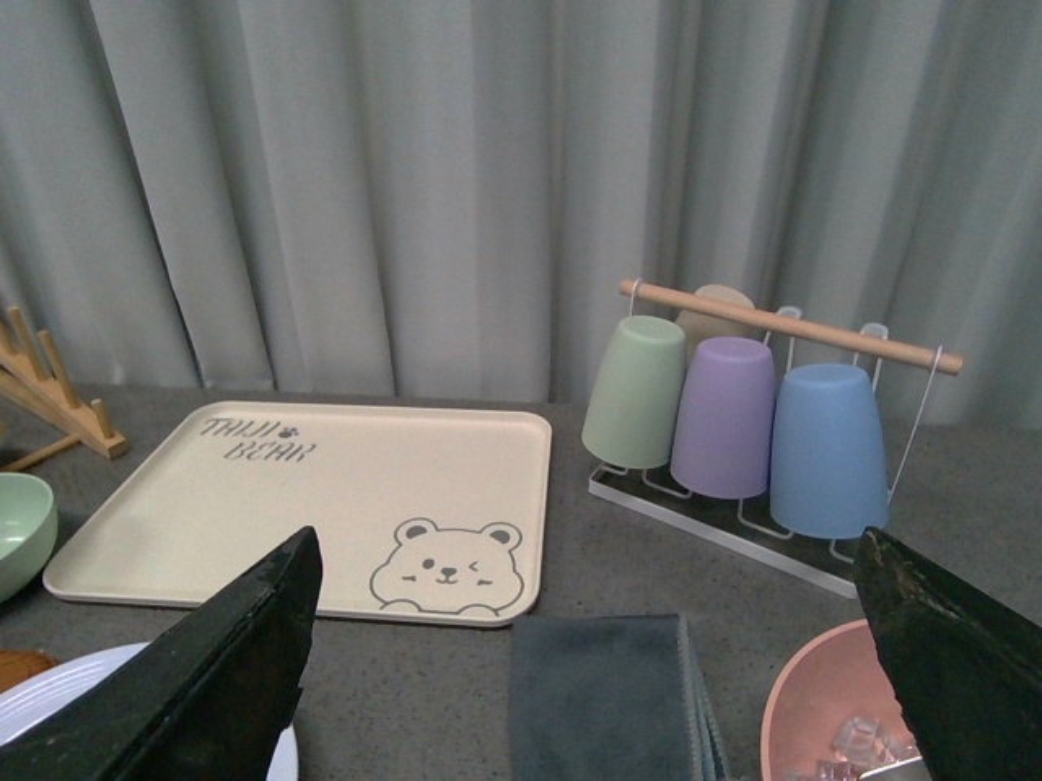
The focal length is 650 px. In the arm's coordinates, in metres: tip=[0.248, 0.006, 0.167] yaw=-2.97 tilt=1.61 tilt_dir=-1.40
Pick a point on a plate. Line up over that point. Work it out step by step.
Plate: at (48, 692)
Spot straight below the gripper: below the image
Offset right in the image ≈ -0.296 m
Offset up in the image ≈ 0.174 m
Image right, in the arm's axes = (cos(yaw), sin(yaw)) = (cos(-2.97), sin(-2.97)) = (-0.985, -0.171)
Image up, in the arm's axes = (-sin(yaw), cos(yaw)) = (0.171, -0.985)
Move = offset right × image right + offset up × image up = -0.296 × (-0.985, -0.171) + 0.174 × (0.171, -0.985) = (0.321, -0.121) m
New position = tip + move = (0.248, 0.006) + (0.321, -0.121) = (0.569, -0.115) m
Distance to move = √(0.321² + (-0.121)²) = 0.343 m
Lined up to begin with (within 0.02 m)? 0.343 ≥ 0.02, so no
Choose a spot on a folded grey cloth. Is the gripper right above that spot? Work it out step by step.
Folded grey cloth: at (593, 698)
Spot straight below the gripper: below the image
Offset right in the image ≈ 0.026 m
Offset up in the image ≈ 0.185 m
Image right, in the arm's axes = (cos(yaw), sin(yaw)) = (cos(-2.97), sin(-2.97)) = (-0.985, -0.171)
Image up, in the arm's axes = (-sin(yaw), cos(yaw)) = (0.171, -0.985)
Move = offset right × image right + offset up × image up = 0.026 × (-0.985, -0.171) + 0.185 × (0.171, -0.985) = (0.006, -0.187) m
New position = tip + move = (0.248, 0.006) + (0.006, -0.187) = (0.254, -0.181) m
Distance to move = √(0.006² + (-0.187)²) = 0.187 m
Lined up (within 0.02 m)? 0.187 ≥ 0.02, so no
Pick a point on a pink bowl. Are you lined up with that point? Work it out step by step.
Pink bowl: at (840, 716)
Spot straight below the gripper: below the image
Offset right in the image ≈ 0.155 m
Offset up in the image ≈ 0.149 m
Image right, in the arm's axes = (cos(yaw), sin(yaw)) = (cos(-2.97), sin(-2.97)) = (-0.985, -0.171)
Image up, in the arm's axes = (-sin(yaw), cos(yaw)) = (0.171, -0.985)
Move = offset right × image right + offset up × image up = 0.155 × (-0.985, -0.171) + 0.149 × (0.171, -0.985) = (-0.127, -0.173) m
New position = tip + move = (0.248, 0.006) + (-0.127, -0.173) = (0.121, -0.167) m
Distance to move = √((-0.127)² + (-0.173)²) = 0.215 m
Lined up (within 0.02 m)? 0.215 ≥ 0.02, so no
